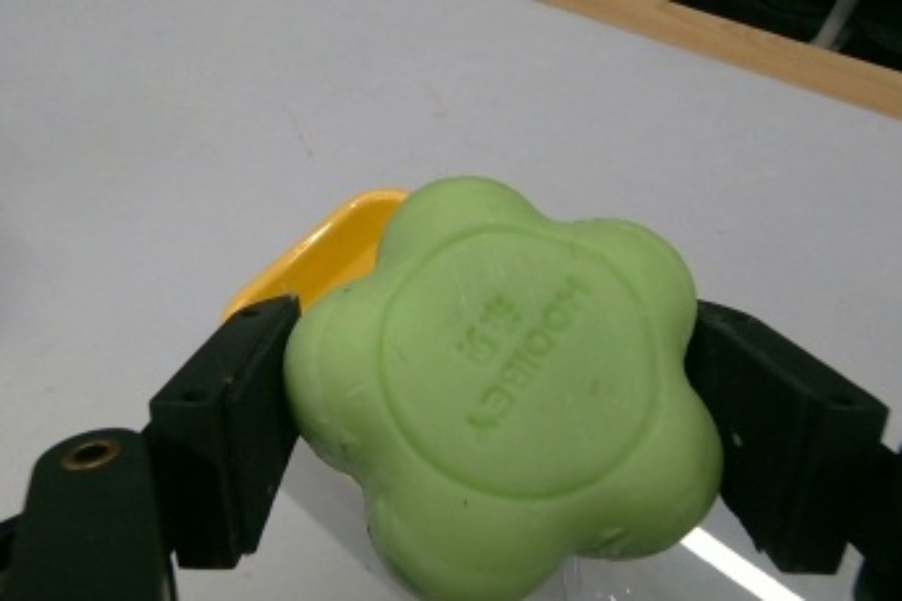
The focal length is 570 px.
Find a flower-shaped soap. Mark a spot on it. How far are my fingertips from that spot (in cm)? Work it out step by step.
Where the fingertips would meet: pixel (482, 348), depth: about 11.2 cm
Flower-shaped soap: pixel (489, 392), depth: about 7.0 cm
Forward = object depth - fingertip depth = 7.0 - 11.2 = -4.2 cm
Right of the fingertips: about -0.2 cm
Down from the fingertips: about 0.3 cm
Total distance = sqrt(forward^2 + right^2 + down^2) = sqrt((-4.2)^2 + (-0.2)^2 + 0.3^2) = 4.2 cm
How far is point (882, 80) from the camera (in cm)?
31.7
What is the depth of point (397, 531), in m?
0.07
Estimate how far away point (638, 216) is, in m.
0.25
